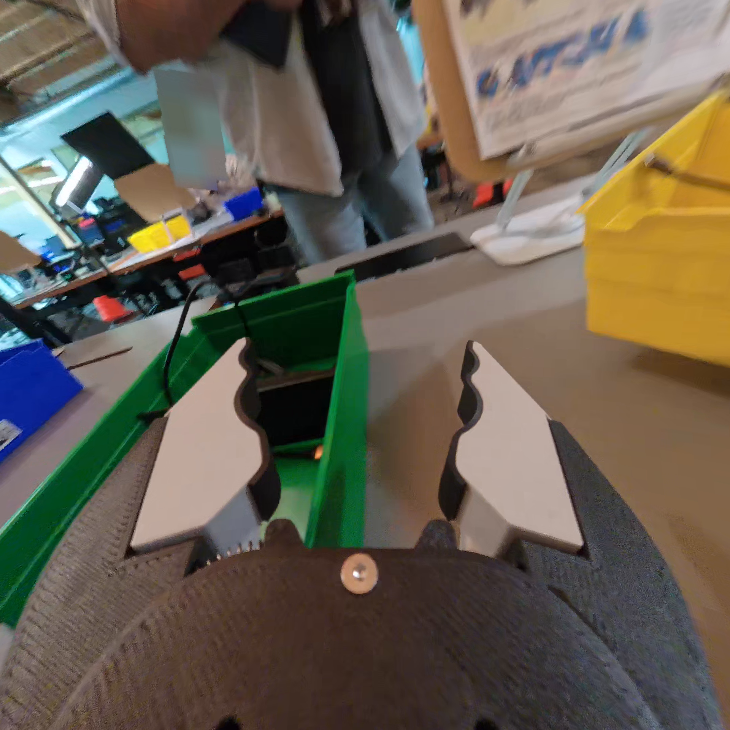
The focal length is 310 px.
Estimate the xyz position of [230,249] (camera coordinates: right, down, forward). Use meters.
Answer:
(-0.776, -0.667, 1.764)

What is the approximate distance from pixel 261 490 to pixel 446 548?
0.134 feet

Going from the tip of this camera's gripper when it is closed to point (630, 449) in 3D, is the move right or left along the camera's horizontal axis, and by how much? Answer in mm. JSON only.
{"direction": "right", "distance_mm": 181}

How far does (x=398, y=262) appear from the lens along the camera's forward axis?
0.57 m

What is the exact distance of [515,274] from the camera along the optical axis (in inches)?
16.50

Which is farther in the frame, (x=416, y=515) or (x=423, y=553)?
(x=416, y=515)

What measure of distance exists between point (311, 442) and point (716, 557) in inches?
10.43

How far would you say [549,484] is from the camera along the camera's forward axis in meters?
0.07

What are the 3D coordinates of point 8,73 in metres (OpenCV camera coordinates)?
(-5.507, -4.502, 4.737)

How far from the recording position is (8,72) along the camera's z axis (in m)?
4.71

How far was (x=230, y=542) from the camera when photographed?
64mm

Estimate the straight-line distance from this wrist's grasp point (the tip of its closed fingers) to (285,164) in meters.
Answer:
0.65

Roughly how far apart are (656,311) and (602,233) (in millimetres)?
63

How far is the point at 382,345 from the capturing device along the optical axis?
0.39 m

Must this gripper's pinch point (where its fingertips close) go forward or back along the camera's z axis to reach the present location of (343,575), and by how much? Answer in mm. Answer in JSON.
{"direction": "back", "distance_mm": 102}

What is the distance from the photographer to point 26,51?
4.51 metres

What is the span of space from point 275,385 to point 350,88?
64.5 cm

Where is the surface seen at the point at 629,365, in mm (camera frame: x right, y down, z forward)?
(222, 0, 258)

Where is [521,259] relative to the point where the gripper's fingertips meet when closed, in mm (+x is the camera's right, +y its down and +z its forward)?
(223, -137, 286)

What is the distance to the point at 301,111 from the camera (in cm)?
58.1

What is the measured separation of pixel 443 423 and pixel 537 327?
15.8 centimetres

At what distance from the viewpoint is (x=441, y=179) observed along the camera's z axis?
3862mm

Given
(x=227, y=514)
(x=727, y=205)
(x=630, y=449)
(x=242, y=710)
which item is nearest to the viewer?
(x=242, y=710)

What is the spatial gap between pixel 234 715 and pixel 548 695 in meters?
0.04

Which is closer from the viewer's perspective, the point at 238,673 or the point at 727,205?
the point at 238,673

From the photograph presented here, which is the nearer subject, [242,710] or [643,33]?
[242,710]

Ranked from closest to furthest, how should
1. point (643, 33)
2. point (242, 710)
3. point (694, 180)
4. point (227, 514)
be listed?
1. point (242, 710)
2. point (227, 514)
3. point (694, 180)
4. point (643, 33)
